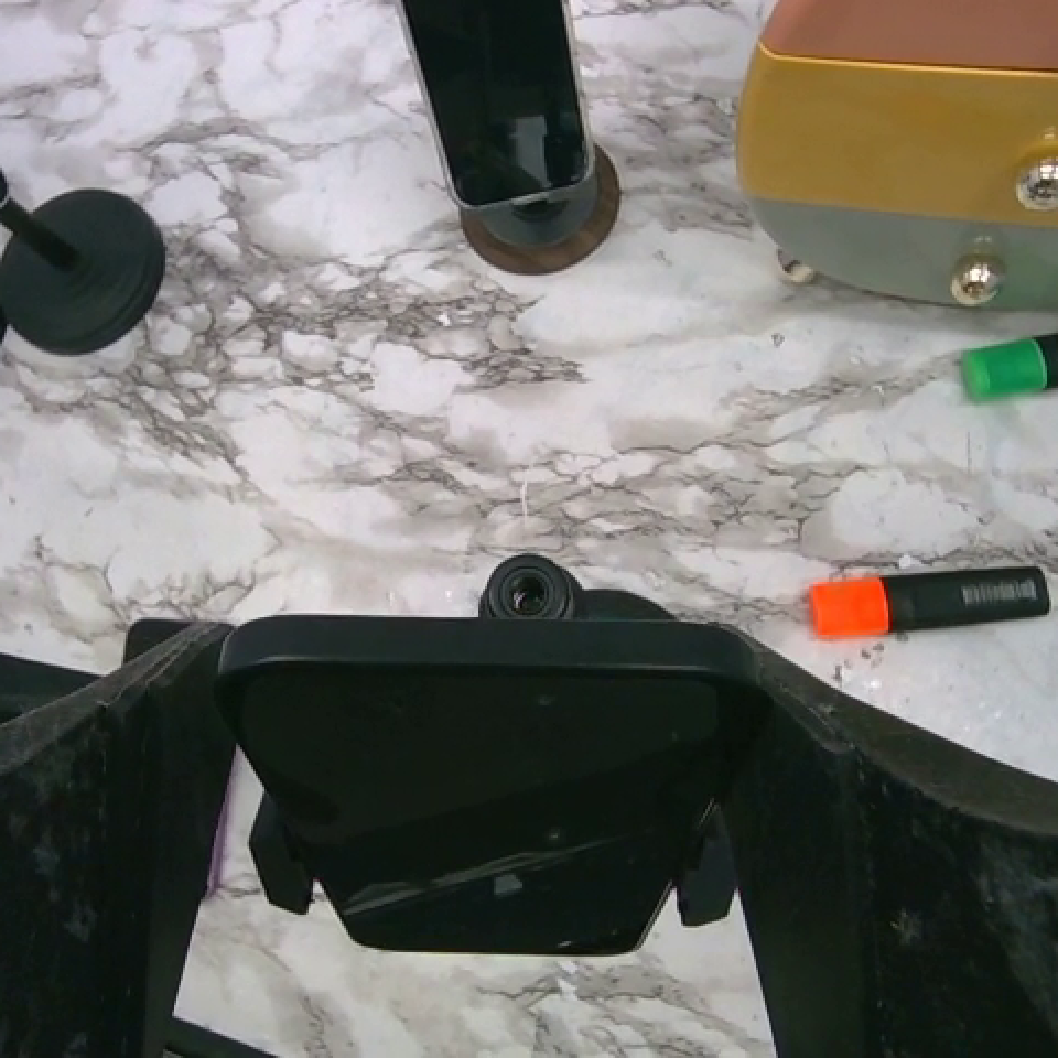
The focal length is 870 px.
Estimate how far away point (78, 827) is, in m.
0.092
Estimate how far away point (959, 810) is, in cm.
7.0
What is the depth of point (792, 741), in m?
0.101
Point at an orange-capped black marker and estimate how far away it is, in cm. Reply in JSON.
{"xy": [968, 596], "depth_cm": 40.0}
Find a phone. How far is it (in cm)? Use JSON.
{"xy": [494, 60], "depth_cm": 39.7}
